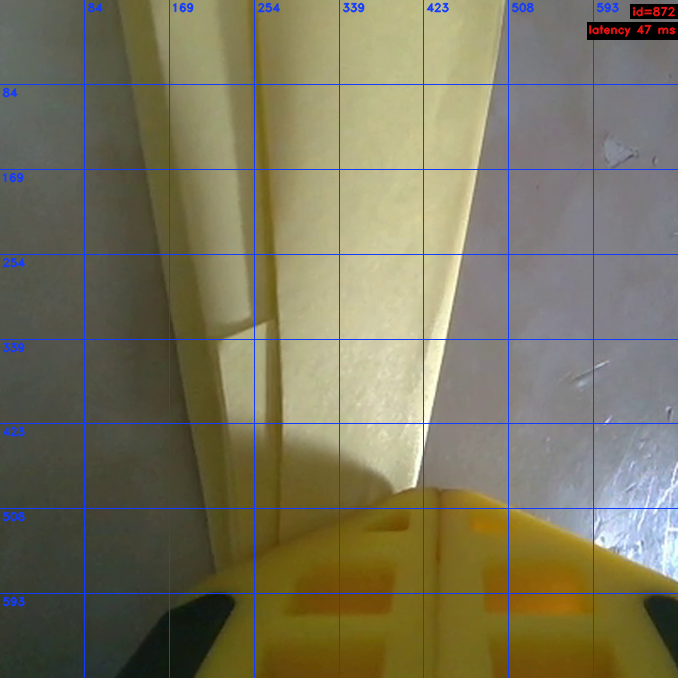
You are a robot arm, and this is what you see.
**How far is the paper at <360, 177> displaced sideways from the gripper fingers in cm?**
0.9 centimeters left

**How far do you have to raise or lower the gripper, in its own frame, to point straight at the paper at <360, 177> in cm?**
4.8 centimeters up

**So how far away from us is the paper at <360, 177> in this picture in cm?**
Around 8.0 centimeters

